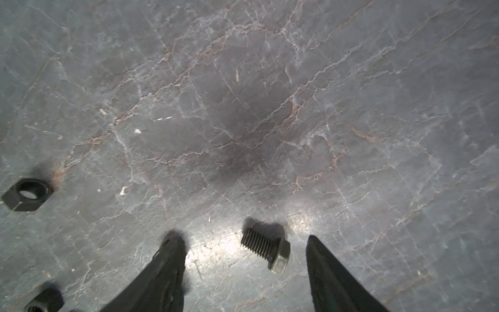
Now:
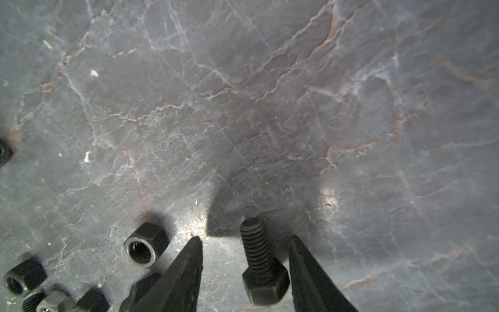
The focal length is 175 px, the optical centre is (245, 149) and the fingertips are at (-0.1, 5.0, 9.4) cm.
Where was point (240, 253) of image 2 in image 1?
[242, 256]
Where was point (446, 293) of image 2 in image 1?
[376, 267]
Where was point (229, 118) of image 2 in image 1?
[234, 160]
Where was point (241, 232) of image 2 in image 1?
[243, 238]
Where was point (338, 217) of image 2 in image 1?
[306, 221]
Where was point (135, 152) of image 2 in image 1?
[164, 185]
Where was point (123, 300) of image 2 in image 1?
out of view
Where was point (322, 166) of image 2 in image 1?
[293, 188]
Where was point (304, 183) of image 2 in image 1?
[283, 200]
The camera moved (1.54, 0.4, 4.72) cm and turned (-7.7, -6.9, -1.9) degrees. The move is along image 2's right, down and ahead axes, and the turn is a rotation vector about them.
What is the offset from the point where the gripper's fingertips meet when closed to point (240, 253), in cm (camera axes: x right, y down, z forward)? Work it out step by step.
In image 1: (242, 256)
Lens distortion: small
Without the rotation = (242, 256) rotated by (7.7, 6.9, 1.9) degrees = (260, 226)
Disparity in y = 226 - 253 = -27 px
Pixels from centre = 226 - 149 = 77 px
Depth = (focal length · move down - pixels from centre · move ahead) / disparity = (175 · 0.4 - 77 · 4.72) / (-27) = (70 - 363.44) / (-27) = -293.44 / (-27) = 10.9 cm
Right of the camera ≈ -0.3 cm
Down from the camera ≈ 6.1 cm
From the fingertips = (right, down, depth) - fingertips = (-0.3, 6.1, 10.9) - (-0.1, 5.0, 9.4) = (-0.2, 1.1, 1.5) cm
Between the fingers? maybe
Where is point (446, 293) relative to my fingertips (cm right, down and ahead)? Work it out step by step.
In image 1: (376, 267)
Lens distortion: small
Without the rotation = (376, 267) rotated by (7.7, 6.9, 1.9) degrees = (395, 249)
Disparity in x = 395 - 446 = -51 px
Pixels from centre = 395 - 245 = 150 px
Depth = (focal length · move right - pixels from centre · move ahead) / disparity = (175 · 1.54 - 150 · 4.72) / (-51) = (269.5 - 708) / (-51) = -438.5 / (-51) = 8.6 cm
Right of the camera ≈ 9.9 cm
Down from the camera ≈ 6.6 cm
From the fingertips = (right, down, depth) - fingertips = (9.9, 6.6, 8.6) - (-0.1, 5.0, 9.4) = (10.0, 1.6, -0.8) cm
Between the fingers? no
